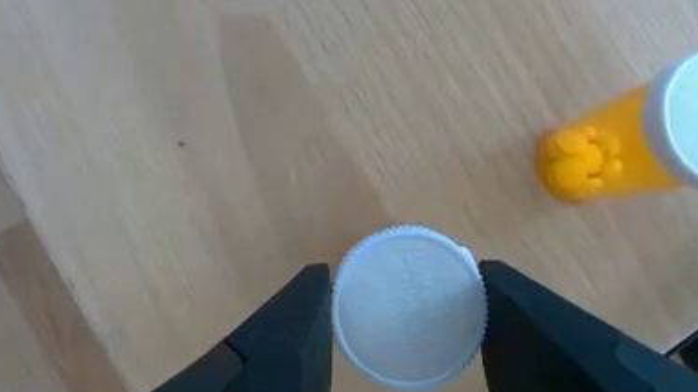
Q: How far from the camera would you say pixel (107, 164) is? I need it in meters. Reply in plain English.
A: From the viewpoint of this photo, pixel (107, 164) is 0.156 metres away.
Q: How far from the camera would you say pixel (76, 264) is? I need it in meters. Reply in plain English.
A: From the viewpoint of this photo, pixel (76, 264) is 0.153 metres away.
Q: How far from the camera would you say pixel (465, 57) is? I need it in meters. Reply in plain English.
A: From the viewpoint of this photo, pixel (465, 57) is 0.169 metres away.
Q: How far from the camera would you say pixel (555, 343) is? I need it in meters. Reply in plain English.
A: From the viewpoint of this photo, pixel (555, 343) is 0.073 metres away.
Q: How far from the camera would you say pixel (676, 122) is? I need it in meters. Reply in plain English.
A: From the viewpoint of this photo, pixel (676, 122) is 0.106 metres away.
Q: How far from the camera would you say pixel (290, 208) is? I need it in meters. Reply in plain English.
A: From the viewpoint of this photo, pixel (290, 208) is 0.160 metres away.
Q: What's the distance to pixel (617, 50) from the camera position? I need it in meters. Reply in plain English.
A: From the viewpoint of this photo, pixel (617, 50) is 0.174 metres away.
